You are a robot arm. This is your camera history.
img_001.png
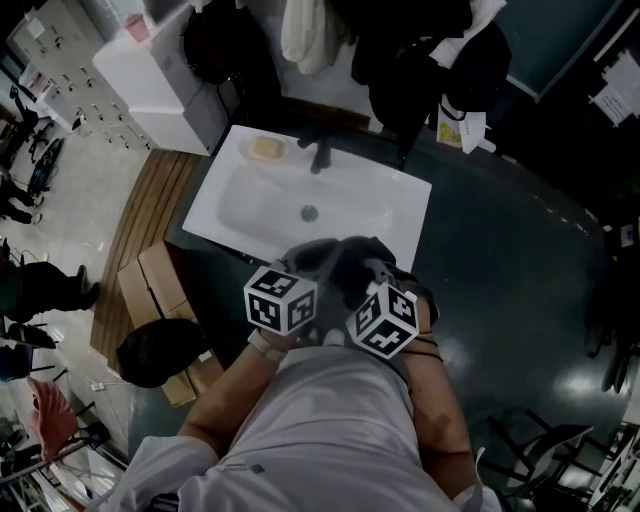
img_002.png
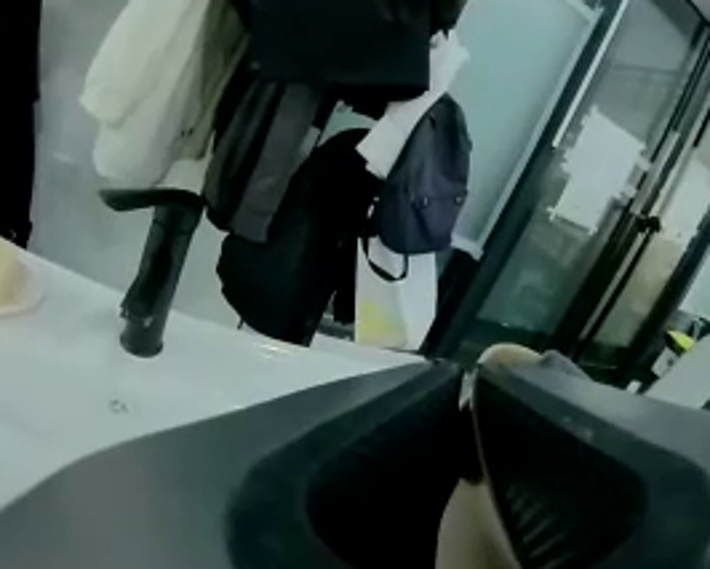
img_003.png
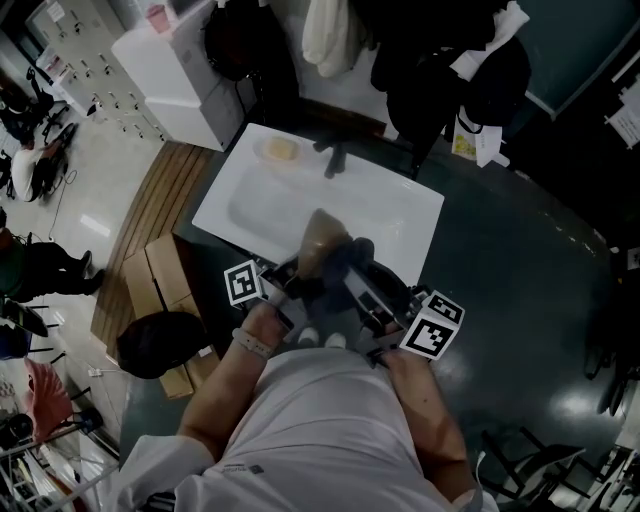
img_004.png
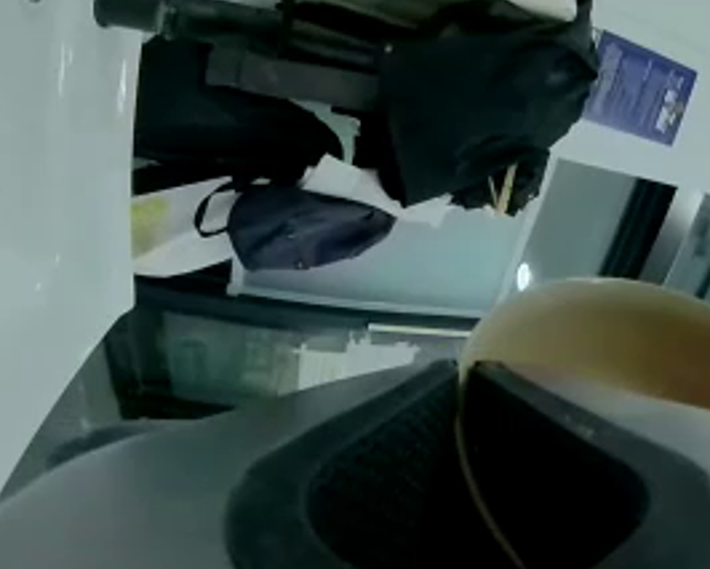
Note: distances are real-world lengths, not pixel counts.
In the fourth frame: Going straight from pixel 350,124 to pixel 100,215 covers 0.65 m.
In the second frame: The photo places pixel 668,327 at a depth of 2.39 m.
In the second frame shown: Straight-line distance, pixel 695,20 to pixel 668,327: 2.10 m.
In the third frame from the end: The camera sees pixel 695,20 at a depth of 1.30 m.
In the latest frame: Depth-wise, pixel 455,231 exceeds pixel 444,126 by 0.99 m.
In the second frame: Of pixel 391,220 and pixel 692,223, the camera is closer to pixel 391,220.
